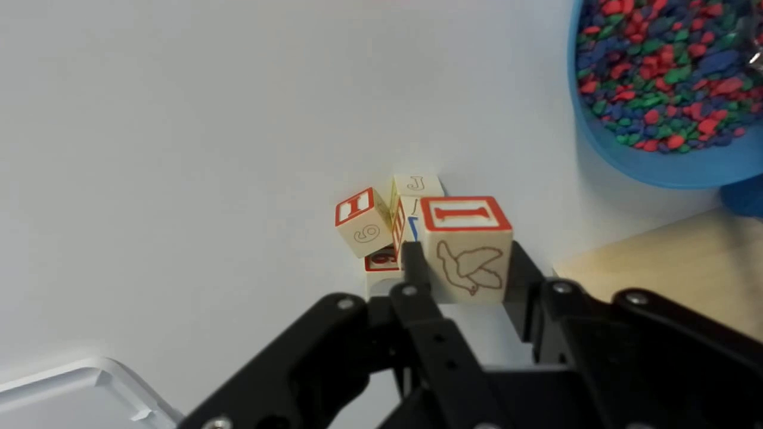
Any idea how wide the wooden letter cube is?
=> Around 3 centimeters, I'd say.
